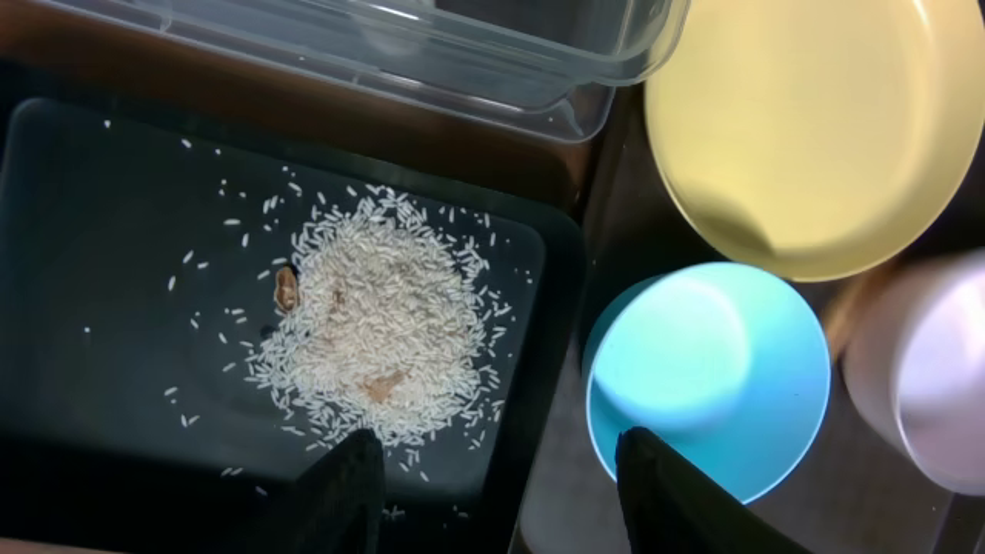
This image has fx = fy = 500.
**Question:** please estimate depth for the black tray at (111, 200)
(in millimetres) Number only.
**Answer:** 225

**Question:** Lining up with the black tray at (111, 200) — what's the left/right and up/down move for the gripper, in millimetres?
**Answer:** 175 left, then 5 up

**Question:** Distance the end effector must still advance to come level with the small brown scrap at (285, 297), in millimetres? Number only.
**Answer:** 140

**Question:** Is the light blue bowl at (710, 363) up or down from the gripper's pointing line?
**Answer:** down

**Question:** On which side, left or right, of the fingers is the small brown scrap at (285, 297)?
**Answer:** left

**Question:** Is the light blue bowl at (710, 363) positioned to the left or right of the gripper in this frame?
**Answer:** right

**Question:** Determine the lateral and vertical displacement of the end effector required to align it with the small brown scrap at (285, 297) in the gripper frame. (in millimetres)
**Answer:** 101 left, then 42 down

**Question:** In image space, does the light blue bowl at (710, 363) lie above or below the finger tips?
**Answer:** above

